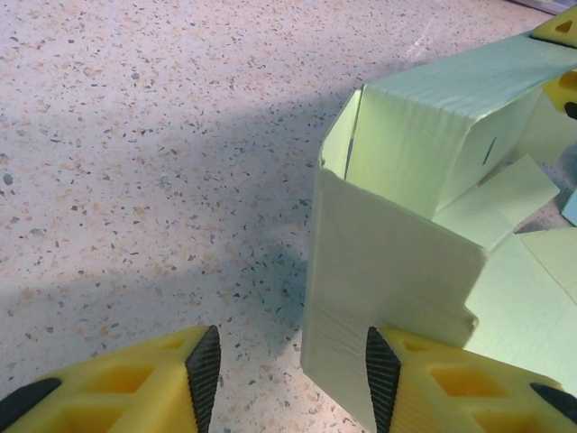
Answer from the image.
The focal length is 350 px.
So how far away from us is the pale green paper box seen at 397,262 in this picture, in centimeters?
7.8
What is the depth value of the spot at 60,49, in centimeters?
18.8
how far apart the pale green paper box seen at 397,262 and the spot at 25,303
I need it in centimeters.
13.7
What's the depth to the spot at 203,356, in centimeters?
8.0
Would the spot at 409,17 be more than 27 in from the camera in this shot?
no
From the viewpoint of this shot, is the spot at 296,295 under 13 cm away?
no
